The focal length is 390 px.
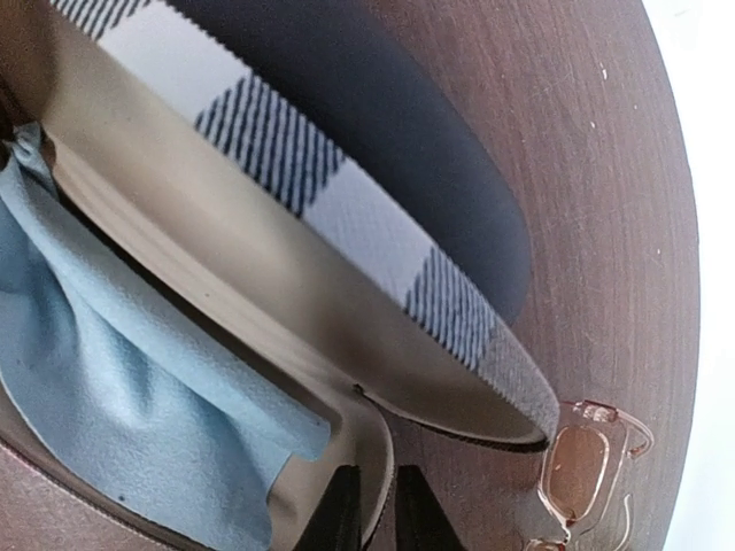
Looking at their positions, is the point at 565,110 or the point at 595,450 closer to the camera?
the point at 595,450

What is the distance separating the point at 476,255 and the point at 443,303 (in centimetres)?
5.4

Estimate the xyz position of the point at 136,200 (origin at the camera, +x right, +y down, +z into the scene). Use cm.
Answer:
(-5.1, -1.6, 7.3)

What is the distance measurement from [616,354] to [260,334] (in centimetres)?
22.1

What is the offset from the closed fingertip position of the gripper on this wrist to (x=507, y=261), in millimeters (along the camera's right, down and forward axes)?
(38, -58, 19)

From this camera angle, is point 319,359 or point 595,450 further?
point 595,450

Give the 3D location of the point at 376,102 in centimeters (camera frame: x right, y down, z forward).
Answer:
(0.1, -4.1, 8.7)

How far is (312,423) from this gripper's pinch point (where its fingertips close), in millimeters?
24

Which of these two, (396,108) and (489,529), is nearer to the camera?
(396,108)

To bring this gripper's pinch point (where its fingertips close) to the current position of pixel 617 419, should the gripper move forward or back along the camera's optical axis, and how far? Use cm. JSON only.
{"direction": "forward", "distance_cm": 5.5}

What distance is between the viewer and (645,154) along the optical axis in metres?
0.237

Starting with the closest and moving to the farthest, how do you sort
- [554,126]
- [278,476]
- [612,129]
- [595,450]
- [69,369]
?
1. [69,369]
2. [278,476]
3. [595,450]
4. [554,126]
5. [612,129]

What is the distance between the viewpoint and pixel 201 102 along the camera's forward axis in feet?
0.123

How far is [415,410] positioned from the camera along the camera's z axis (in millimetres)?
84

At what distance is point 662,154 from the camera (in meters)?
0.256

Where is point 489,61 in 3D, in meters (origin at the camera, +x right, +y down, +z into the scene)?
(0.053, -0.097, 0.155)

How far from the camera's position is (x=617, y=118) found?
0.702 feet

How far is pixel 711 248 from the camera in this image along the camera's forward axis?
31.5 centimetres

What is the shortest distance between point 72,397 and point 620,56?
362 millimetres

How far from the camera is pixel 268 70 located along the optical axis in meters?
0.074

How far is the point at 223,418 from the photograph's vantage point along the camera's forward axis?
0.090m

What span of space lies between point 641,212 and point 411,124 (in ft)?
0.742

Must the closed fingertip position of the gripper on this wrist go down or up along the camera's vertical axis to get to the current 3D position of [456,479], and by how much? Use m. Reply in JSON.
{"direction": "down", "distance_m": 0.034}

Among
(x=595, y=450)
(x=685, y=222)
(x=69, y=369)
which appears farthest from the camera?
(x=685, y=222)

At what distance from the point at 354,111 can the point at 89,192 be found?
0.064 m

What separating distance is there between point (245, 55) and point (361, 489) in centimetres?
10.5

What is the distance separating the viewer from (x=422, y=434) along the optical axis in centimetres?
14.0
